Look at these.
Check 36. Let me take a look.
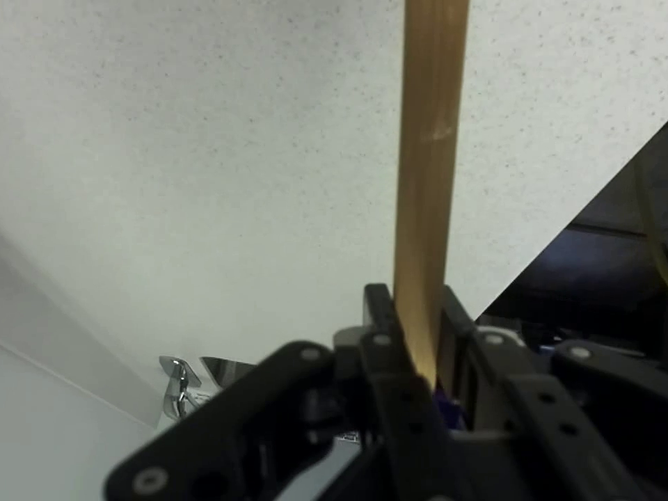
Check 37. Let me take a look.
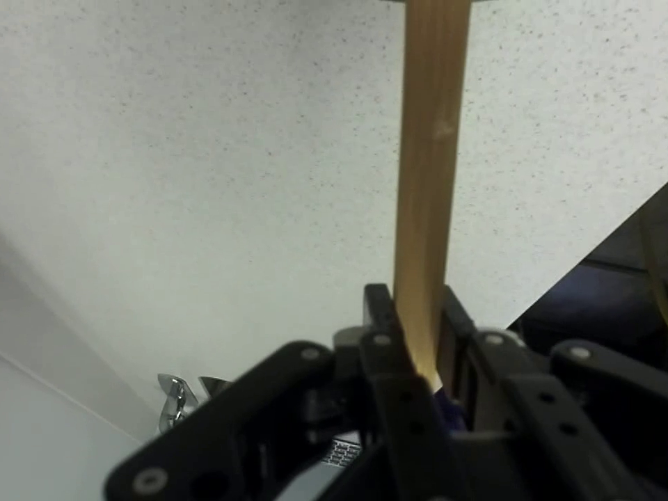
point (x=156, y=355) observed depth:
87 centimeters
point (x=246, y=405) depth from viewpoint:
10 centimeters
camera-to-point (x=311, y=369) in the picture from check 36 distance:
11 centimeters
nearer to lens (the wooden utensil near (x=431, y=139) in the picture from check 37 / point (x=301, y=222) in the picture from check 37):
the wooden utensil near (x=431, y=139) in the picture from check 37
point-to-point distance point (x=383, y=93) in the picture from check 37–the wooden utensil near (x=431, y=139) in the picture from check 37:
17 centimeters
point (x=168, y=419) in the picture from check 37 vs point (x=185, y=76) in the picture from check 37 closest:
point (x=185, y=76) in the picture from check 37
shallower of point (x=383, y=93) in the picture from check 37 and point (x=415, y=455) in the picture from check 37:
point (x=415, y=455) in the picture from check 37
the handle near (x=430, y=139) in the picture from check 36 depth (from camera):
12 centimeters
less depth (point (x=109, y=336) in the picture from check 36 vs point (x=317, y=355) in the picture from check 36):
point (x=317, y=355) in the picture from check 36
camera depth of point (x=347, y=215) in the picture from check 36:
43 centimeters
